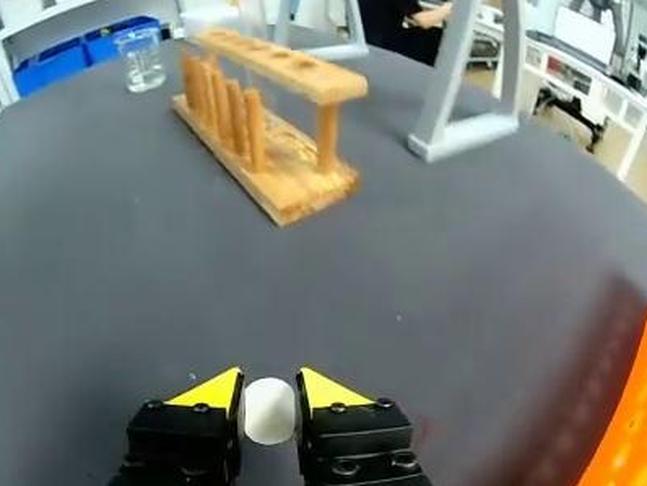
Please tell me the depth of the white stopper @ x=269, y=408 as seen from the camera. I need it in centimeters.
Depth: 9.2 centimeters.
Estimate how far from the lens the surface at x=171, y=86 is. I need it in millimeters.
Maybe 406 millimeters.
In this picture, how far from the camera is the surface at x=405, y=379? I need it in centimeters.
Maybe 15.5 centimeters.
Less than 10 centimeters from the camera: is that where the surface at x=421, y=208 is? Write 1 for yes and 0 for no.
0
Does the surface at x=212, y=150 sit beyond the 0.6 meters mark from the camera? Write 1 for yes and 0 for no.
0
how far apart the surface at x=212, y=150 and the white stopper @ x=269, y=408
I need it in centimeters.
Best guess: 24.2 centimeters.
